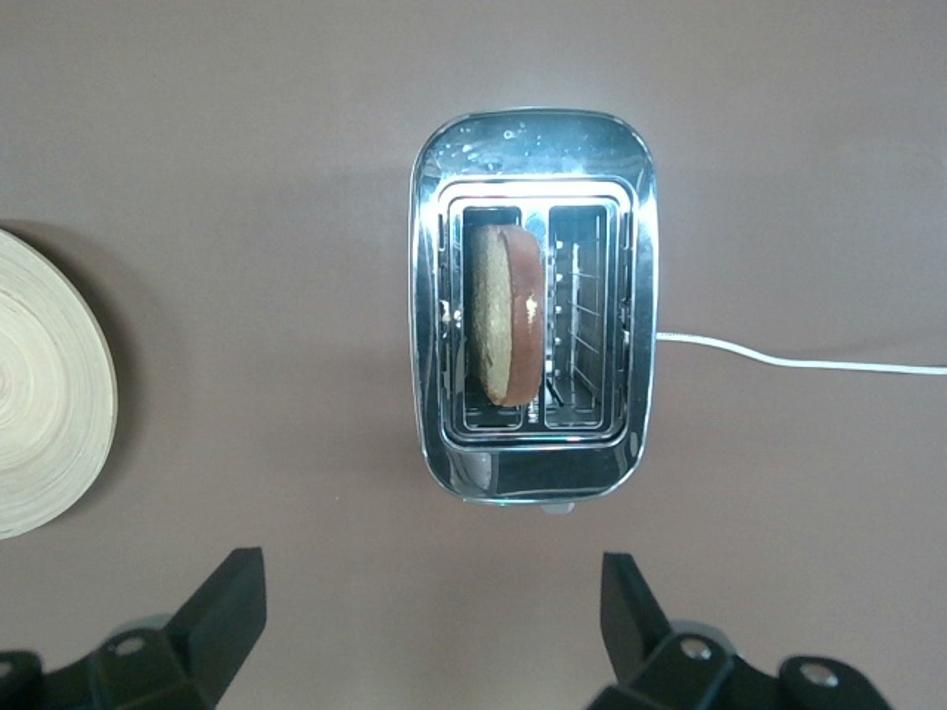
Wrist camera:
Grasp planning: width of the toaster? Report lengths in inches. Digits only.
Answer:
6.1
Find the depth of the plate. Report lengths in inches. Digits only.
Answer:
20.8
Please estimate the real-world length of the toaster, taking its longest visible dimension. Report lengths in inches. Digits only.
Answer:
9.7
